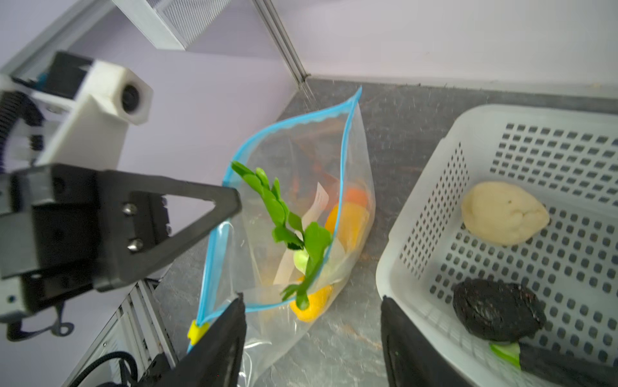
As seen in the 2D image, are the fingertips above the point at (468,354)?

Yep.

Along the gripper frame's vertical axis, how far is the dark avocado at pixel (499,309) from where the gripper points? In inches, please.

You'd move 4.4 inches down.

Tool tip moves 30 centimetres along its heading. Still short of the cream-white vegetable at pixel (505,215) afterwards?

nope

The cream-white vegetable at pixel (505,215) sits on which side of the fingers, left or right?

From what I can see, right.

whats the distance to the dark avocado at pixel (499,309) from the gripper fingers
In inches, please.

Distance is 9.1 inches.

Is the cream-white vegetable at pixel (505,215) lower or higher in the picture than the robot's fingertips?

The cream-white vegetable at pixel (505,215) is higher in the picture.

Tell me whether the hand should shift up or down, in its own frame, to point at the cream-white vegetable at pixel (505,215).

Move down.

